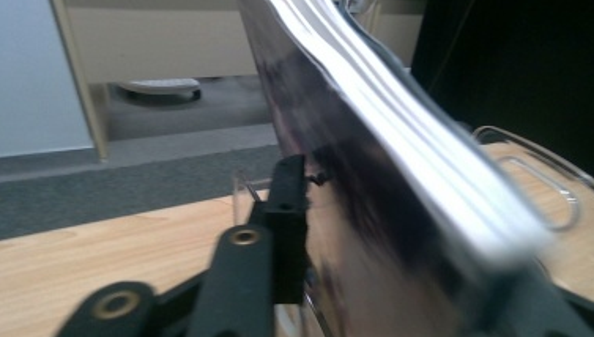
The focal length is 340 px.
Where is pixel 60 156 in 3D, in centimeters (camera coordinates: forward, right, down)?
(138.6, -94.3, -4.8)

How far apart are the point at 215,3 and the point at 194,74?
0.956 feet

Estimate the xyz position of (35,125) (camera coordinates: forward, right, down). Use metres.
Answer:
(1.275, -0.961, -0.160)

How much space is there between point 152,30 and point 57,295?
3.864ft

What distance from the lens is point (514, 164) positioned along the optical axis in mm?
541

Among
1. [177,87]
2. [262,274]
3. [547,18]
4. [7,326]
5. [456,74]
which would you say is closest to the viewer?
[262,274]

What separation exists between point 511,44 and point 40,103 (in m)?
1.658

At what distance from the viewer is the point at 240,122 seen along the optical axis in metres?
1.805

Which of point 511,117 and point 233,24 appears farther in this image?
point 233,24

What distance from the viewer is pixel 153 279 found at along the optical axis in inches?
12.35

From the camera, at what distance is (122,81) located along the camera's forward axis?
4.329 ft

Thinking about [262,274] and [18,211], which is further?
[18,211]

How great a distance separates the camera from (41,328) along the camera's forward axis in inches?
10.64

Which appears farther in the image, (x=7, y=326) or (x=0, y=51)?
(x=0, y=51)

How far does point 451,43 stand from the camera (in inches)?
50.89

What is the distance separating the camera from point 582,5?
927 mm

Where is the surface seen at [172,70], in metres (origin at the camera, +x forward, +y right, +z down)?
(1.365, -0.493, -0.392)

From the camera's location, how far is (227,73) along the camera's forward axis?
1460mm

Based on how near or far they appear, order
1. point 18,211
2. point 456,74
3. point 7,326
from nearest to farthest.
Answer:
1. point 7,326
2. point 18,211
3. point 456,74

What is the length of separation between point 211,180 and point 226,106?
2.209ft

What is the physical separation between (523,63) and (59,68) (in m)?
1.579

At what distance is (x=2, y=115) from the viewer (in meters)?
1.217

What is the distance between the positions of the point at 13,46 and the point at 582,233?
151.4 centimetres
